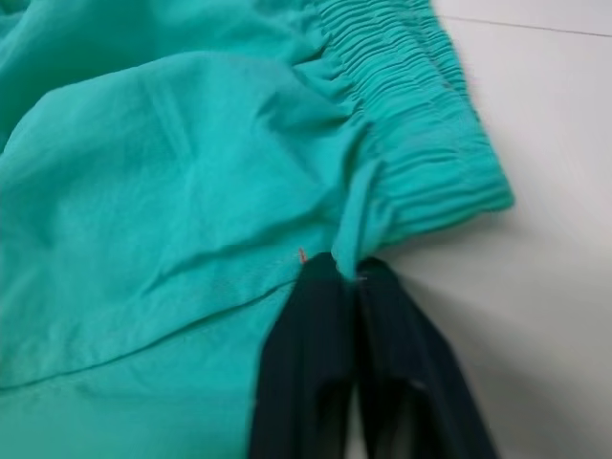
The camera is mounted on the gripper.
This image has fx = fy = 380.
Input: distance from camera to the point at (299, 87)?
A) 22.6 cm
B) 10.6 cm
Output: B
Input: The point at (413, 174): less than 20 cm from camera?
A) No
B) Yes
Output: B
Input: depth of the point at (48, 295)
A) 2.3 cm
B) 10.2 cm
C) 4.9 cm
Output: B
Input: In this picture, how far from the camera is the point at (354, 221)?
A) 13.2 cm
B) 8.6 cm
Output: B
Input: What depth does the camera see the point at (230, 148) at?
A) 18.7 cm
B) 10.1 cm
C) 34.4 cm
D) 5.5 cm
Output: B
Input: how far away is the point at (96, 159) from the camera in this shot
A) 10.7 cm
B) 7.5 cm
Output: A
Input: What's the depth to the point at (281, 171)?
A) 27.7 cm
B) 16.3 cm
C) 5.6 cm
D) 9.6 cm
Output: D
